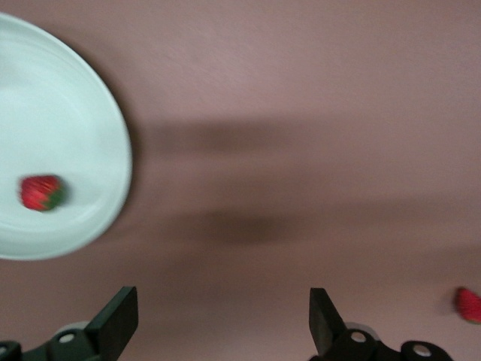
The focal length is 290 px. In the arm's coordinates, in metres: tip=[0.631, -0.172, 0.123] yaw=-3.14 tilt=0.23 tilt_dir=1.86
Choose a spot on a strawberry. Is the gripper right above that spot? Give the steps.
Strawberry: at (42, 192)
Where the gripper would land: (223, 207)
Error right in the image ≈ -0.152 m
Error up in the image ≈ 0.030 m
Image right, in the arm's axes = (cos(yaw), sin(yaw)) = (cos(-3.14), sin(-3.14)) = (-1.000, -0.002)
Image up, in the arm's axes = (-sin(yaw), cos(yaw)) = (0.002, -1.000)
Move = error right × image right + error up × image up = -0.152 × (-1.000, -0.002) + 0.030 × (0.002, -1.000) = (0.152, -0.030) m
Target = tip + move = (0.631, -0.172) + (0.152, -0.030) = (0.783, -0.202) m
Length of the move = √(0.152² + (-0.030)²) = 0.155 m
Lined up (within 0.02 m)? 0.155 ≥ 0.02, so no
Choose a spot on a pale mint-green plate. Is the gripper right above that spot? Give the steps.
Pale mint-green plate: at (64, 129)
Where the gripper would land: (223, 207)
Error right in the image ≈ -0.133 m
Error up in the image ≈ 0.080 m
Image right, in the arm's axes = (cos(yaw), sin(yaw)) = (cos(-3.14), sin(-3.14)) = (-1.000, -0.002)
Image up, in the arm's axes = (-sin(yaw), cos(yaw)) = (0.002, -1.000)
Move = error right × image right + error up × image up = -0.133 × (-1.000, -0.002) + 0.080 × (0.002, -1.000) = (0.133, -0.080) m
Target = tip + move = (0.631, -0.172) + (0.133, -0.080) = (0.764, -0.252) m
Length of the move = √(0.133² + (-0.080)²) = 0.155 m
Lined up (within 0.02 m)? 0.155 ≥ 0.02, so no
